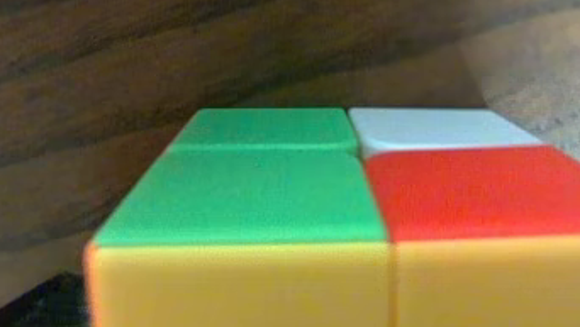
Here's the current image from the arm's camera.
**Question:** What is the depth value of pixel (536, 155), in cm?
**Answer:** Approx. 6.5 cm

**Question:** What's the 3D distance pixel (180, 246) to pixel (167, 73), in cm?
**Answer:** Approx. 5.1 cm

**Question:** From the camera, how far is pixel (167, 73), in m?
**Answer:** Approx. 0.090 m

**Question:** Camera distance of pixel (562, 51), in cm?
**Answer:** Approx. 8.8 cm

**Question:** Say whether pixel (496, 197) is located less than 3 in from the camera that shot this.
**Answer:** Yes

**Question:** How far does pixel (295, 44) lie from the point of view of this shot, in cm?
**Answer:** Approx. 8.8 cm

